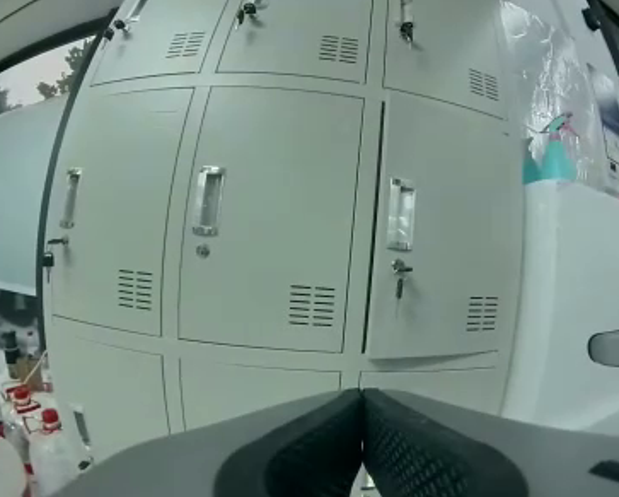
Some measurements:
Operator: Where in the image can you see any lockers? If it isn't there, say "None".
Robot: <258, 226>
Operator: Give me the depth of the spot at pixel <503, 286>. I need it in inches. Answer in a sentence.
Robot: In camera coordinates, the spot at pixel <503, 286> has a depth of 14.9 inches.
Operator: does the spot at pixel <454, 181> sit closer to the lens than the spot at pixel <348, 432> does
Robot: No
